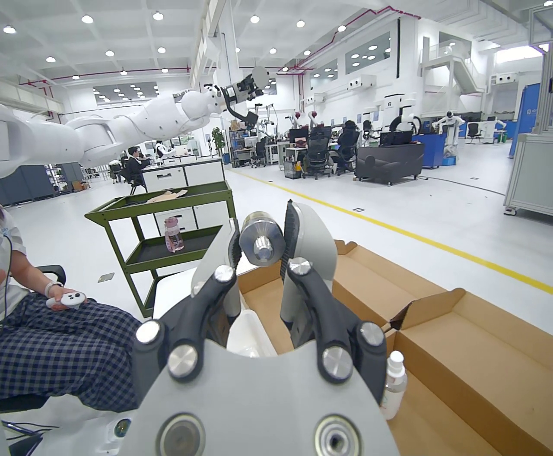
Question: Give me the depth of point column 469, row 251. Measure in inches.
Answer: 59.3

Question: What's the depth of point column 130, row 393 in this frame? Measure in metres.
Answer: 0.596

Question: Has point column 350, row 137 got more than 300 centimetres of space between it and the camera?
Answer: yes

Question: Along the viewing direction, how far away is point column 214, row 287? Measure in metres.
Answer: 0.082

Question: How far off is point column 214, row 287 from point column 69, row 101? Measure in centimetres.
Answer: 915.3

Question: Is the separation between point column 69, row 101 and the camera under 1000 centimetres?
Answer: yes

